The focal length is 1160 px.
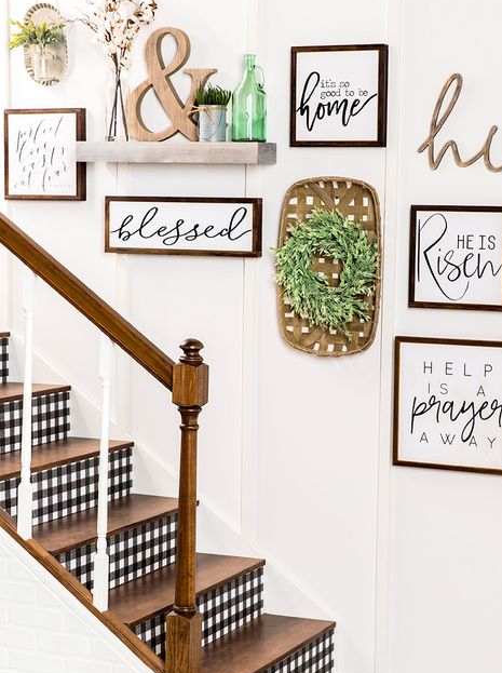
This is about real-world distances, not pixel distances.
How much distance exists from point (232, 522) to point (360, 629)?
22.4 inches

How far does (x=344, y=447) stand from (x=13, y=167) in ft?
5.23

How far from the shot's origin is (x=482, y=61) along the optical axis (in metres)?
3.61

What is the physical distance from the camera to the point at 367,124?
12.3ft

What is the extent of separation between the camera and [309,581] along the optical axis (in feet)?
13.0

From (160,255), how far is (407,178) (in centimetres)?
92

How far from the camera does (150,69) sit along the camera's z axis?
4.00 meters

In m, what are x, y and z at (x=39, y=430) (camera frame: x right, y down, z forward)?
(-0.75, 0.33, 4.09)

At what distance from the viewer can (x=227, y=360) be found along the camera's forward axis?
4022mm

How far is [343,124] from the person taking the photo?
12.5 feet

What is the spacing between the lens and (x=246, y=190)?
13.0 ft

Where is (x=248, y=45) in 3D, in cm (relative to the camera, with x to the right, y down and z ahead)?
(-1, -98, 390)

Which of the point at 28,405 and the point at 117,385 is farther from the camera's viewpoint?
the point at 117,385

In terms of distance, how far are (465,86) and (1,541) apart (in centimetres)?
198

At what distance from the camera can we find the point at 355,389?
12.6ft

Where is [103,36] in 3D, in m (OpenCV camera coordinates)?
(-0.51, -1.03, 3.98)

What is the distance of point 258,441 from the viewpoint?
3.99 m

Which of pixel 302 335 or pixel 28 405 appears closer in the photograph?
pixel 28 405

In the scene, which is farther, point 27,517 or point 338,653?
point 338,653

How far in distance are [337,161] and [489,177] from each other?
1.68 ft

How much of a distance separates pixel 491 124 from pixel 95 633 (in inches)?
76.7
